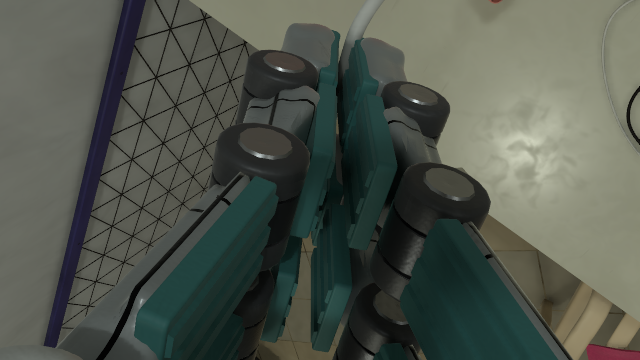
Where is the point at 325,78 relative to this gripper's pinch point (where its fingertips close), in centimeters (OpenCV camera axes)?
(0.0, -1.4, -2.0)

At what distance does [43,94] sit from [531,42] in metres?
0.764

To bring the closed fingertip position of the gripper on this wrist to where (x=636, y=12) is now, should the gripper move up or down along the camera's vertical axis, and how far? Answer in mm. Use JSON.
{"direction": "up", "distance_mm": 173}

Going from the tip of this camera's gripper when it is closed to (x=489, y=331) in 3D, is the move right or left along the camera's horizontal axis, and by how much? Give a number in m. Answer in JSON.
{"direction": "right", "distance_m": 0.021}

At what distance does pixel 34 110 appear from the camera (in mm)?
1008

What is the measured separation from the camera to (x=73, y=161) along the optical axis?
1207mm

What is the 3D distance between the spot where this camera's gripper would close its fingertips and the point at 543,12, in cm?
63.3

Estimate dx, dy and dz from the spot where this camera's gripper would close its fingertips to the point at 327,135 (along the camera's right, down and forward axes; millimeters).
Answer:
(0, 0, -45)

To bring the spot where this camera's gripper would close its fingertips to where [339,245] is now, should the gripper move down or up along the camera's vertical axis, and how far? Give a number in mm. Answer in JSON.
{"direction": "down", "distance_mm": 22}

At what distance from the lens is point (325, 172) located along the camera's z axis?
3.98 inches

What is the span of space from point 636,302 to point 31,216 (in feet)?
3.534

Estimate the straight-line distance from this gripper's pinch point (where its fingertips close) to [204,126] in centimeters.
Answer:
153.0

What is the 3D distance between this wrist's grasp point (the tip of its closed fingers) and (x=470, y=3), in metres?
0.645

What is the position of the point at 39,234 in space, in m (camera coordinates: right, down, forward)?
(-0.593, 0.115, 1.277)

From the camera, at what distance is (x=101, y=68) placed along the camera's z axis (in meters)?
1.088

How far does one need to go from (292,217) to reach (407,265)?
0.067ft

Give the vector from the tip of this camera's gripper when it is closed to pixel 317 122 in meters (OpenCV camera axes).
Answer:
(-0.001, -0.002, -0.042)

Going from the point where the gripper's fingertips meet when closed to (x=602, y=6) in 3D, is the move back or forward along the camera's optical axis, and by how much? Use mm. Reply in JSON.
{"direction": "forward", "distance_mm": 517}

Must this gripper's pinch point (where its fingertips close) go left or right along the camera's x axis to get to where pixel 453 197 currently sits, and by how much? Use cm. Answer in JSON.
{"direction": "right", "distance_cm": 2.0}

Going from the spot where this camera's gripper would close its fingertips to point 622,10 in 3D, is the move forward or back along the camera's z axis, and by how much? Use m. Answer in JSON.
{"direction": "forward", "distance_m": 0.509}
